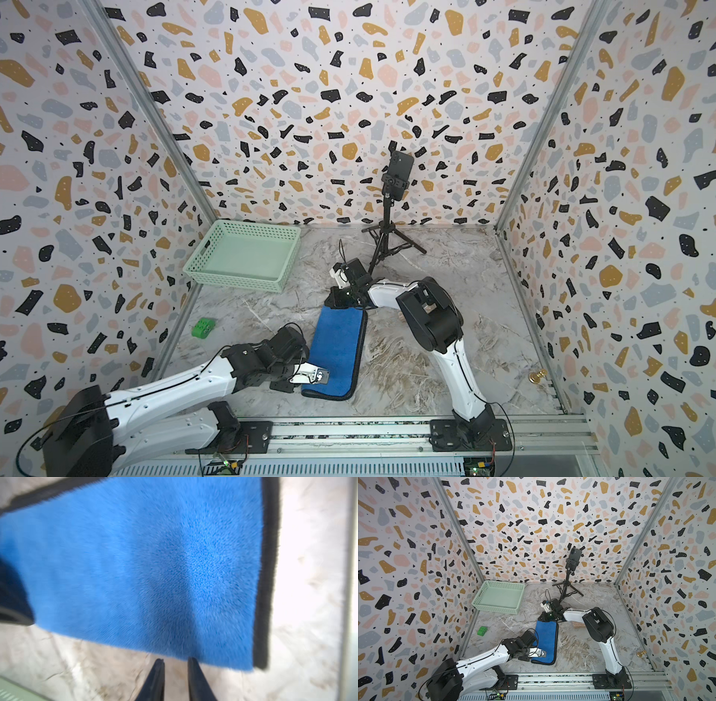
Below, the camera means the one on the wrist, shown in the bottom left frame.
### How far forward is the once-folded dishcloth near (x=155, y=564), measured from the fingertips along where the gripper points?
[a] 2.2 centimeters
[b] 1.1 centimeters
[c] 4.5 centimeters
c

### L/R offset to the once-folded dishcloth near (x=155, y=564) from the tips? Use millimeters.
Left: 19 millimeters

